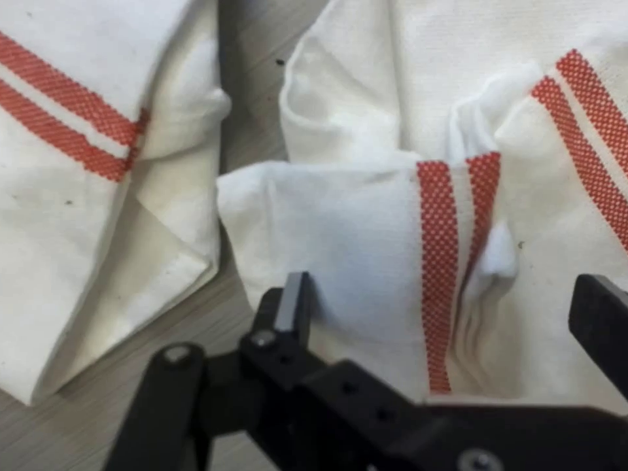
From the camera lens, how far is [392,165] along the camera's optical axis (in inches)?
5.51

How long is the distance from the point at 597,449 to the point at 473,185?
77 mm

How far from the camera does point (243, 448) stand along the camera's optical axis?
9.01 inches

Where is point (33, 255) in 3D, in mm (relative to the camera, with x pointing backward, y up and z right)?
(-194, -8, -108)

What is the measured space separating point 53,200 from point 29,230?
0.058 feet

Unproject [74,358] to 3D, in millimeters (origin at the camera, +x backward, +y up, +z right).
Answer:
(-221, -55, -105)

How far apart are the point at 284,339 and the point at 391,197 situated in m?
0.052

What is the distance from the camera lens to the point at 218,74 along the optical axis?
167mm

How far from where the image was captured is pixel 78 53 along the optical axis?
164 millimetres

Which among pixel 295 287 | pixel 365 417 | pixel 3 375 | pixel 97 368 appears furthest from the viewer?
pixel 97 368

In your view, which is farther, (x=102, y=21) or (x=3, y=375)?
(x=3, y=375)

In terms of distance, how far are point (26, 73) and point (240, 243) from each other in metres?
0.092

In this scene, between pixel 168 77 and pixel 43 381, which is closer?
pixel 168 77

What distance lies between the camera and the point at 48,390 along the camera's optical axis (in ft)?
0.740

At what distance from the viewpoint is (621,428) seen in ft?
0.281

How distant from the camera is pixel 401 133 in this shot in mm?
169

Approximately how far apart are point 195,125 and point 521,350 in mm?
146

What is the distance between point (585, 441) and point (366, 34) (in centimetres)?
13.3

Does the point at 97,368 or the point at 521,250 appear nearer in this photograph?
the point at 521,250

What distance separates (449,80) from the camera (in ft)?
0.546

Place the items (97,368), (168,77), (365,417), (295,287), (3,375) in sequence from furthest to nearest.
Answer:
(97,368) > (3,375) > (168,77) > (295,287) > (365,417)

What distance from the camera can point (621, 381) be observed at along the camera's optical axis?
0.128 meters

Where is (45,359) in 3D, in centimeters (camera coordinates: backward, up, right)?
(-20.5, -5.1, -10.9)
